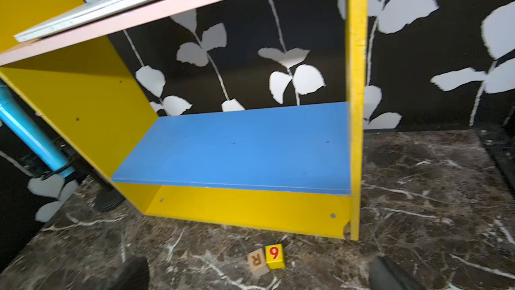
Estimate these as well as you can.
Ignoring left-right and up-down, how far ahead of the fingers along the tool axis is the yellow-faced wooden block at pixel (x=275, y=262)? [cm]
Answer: 19.9
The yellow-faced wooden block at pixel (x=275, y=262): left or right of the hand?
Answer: right
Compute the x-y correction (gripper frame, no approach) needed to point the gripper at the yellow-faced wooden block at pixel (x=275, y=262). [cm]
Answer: right by 3.2, down by 27.3
